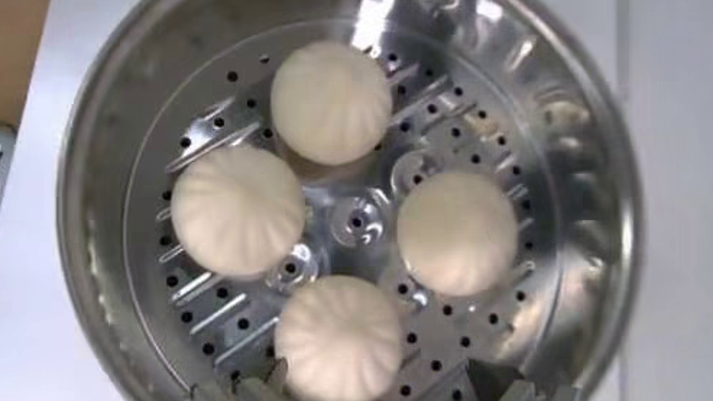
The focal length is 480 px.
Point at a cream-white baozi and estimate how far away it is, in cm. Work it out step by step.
Position in the image: (330, 89)
Opposite edges: (331, 42), (331, 164)
Apparent size = 164 − 42 = 122 px
Real size ≈ 6.8 cm
Depth = focal length × real size / apparent size = 480 × 6.8 / 122 = 26.8 cm
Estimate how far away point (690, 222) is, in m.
0.514
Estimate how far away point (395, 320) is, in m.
0.264
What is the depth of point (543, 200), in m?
0.300
